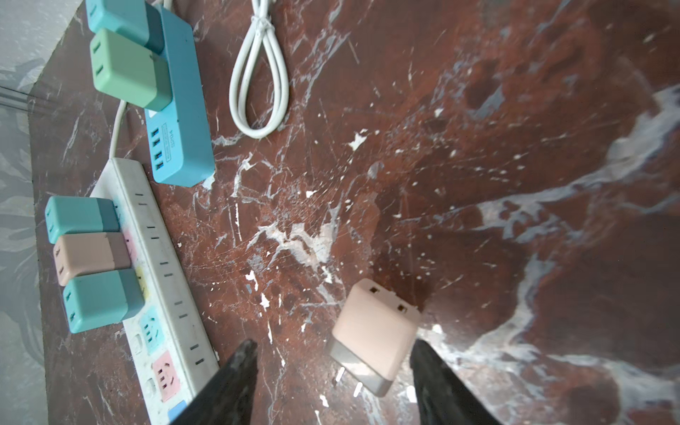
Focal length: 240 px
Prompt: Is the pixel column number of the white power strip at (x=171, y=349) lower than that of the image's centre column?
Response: yes

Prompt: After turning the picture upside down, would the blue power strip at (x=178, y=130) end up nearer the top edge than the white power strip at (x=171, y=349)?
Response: no

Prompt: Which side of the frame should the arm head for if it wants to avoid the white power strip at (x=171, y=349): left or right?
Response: right

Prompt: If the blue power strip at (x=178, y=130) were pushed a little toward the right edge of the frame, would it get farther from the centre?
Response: no

